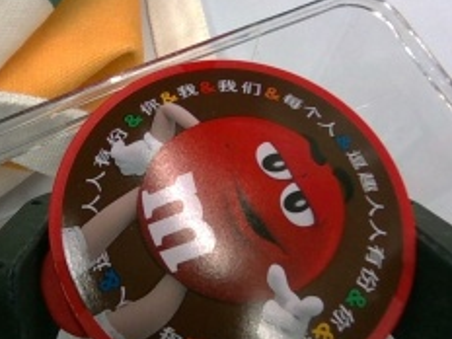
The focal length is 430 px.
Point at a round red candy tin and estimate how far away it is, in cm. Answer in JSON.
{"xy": [285, 174], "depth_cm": 7.9}
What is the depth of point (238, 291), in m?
0.071
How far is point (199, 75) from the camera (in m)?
0.083
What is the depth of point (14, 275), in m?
0.066
